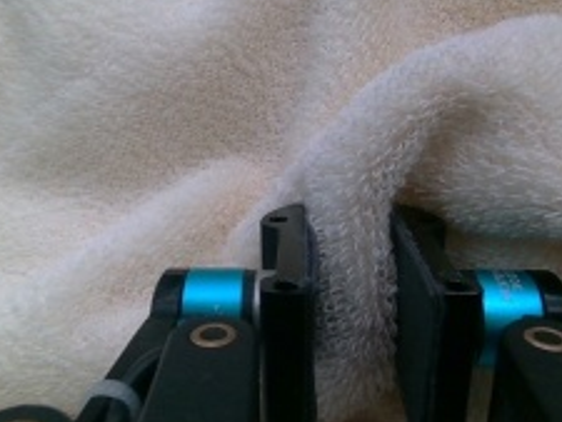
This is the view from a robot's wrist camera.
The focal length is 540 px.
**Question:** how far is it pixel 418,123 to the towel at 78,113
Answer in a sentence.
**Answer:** The distance from pixel 418,123 to the towel at 78,113 is 10.1 centimetres.

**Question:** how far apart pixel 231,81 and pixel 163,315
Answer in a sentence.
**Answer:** Pixel 231,81 and pixel 163,315 are 7.8 centimetres apart.

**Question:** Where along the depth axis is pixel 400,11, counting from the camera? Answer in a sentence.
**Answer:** The z-distance from the camera to pixel 400,11 is 12.2 centimetres.

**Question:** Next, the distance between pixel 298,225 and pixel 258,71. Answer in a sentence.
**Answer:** Pixel 298,225 and pixel 258,71 sit about 6.2 centimetres from each other.

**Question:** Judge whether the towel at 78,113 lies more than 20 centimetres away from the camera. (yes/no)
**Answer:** no

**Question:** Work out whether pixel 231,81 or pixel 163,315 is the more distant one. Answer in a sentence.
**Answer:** When pixel 231,81 and pixel 163,315 are compared by camera distance, the farther is pixel 231,81.

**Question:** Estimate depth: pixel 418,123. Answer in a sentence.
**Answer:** From the look of it, pixel 418,123 is 9.0 centimetres from the camera.

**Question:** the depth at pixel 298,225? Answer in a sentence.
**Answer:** The depth of pixel 298,225 is 9.1 centimetres.

